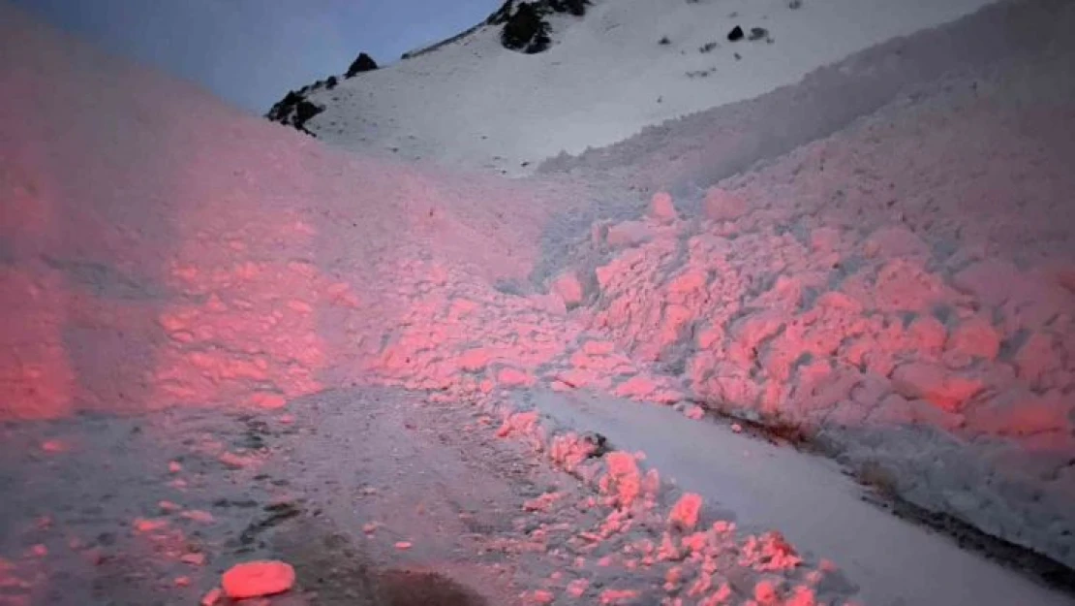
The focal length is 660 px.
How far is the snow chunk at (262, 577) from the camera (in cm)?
278.7
